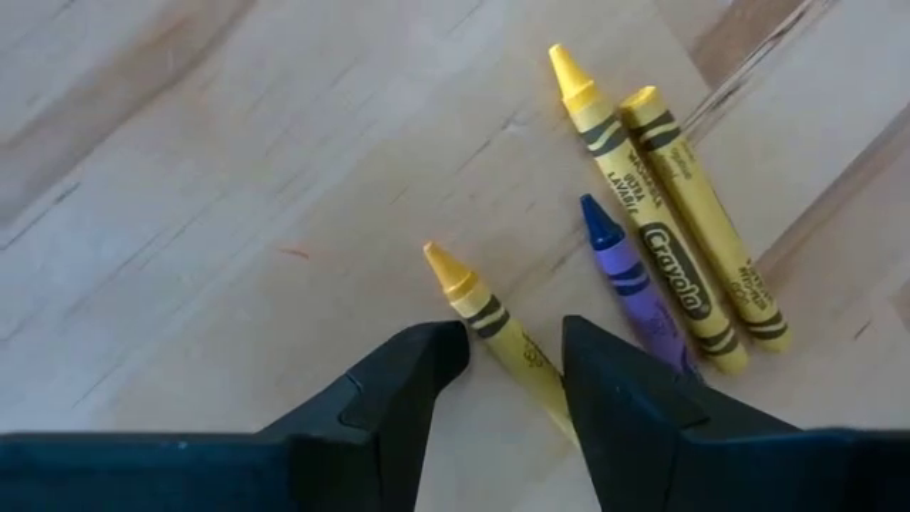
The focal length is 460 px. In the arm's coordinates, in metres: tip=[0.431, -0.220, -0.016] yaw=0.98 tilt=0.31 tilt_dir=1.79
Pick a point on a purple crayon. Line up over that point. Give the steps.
Purple crayon: at (633, 286)
Spot straight below the gripper: (500, 340)
Error right in the picture ≈ 0.029 m
Error up in the picture ≈ 0.013 m
Picture right, in the arm's axes = (cos(yaw), sin(yaw)) = (cos(0.98), sin(0.98)) = (0.557, 0.830)
Picture up, in the arm's axes = (-sin(yaw), cos(yaw)) = (-0.830, 0.557)
Move = error right × picture right + error up × picture up = 0.029 × (0.557, 0.830) + 0.013 × (-0.830, 0.557) = (0.005, 0.031) m
New position = tip + move = (0.431, -0.220) + (0.005, 0.031) = (0.436, -0.189) m
Distance to move = √(0.005² + 0.031²) = 0.031 m
Lined up already (within 0.02 m)? 0.031 ≥ 0.02, so no
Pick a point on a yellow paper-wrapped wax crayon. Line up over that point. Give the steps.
Yellow paper-wrapped wax crayon: at (491, 320)
Spot straight below the gripper: (500, 340)
Error right in the picture ≈ -0.004 m
Error up in the picture ≈ 0.007 m
Picture right, in the arm's axes = (cos(yaw), sin(yaw)) = (cos(0.98), sin(0.98)) = (0.557, 0.830)
Picture up, in the arm's axes = (-sin(yaw), cos(yaw)) = (-0.830, 0.557)
Move = error right × picture right + error up × picture up = -0.004 × (0.557, 0.830) + 0.007 × (-0.830, 0.557) = (-0.008, 0.001) m
New position = tip + move = (0.431, -0.220) + (-0.008, 0.001) = (0.423, -0.219) m
Distance to move = √((-0.008)² + 0.001²) = 0.008 m
Lined up already (within 0.02 m)? 0.008 < 0.02, so yes
